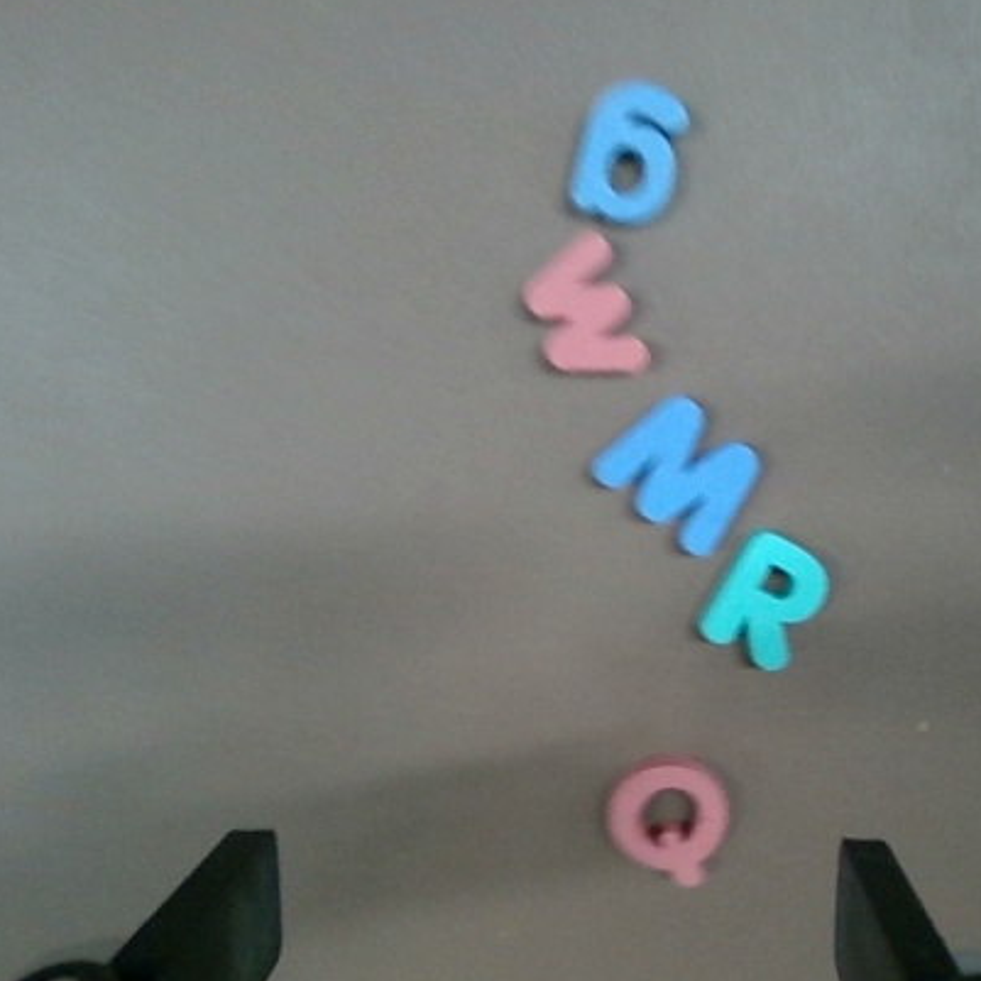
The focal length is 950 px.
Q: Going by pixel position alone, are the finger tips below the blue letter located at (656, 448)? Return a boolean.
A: True
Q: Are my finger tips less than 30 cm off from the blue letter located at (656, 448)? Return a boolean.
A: True
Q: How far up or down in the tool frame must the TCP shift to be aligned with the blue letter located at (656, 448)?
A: Up 7.5 cm
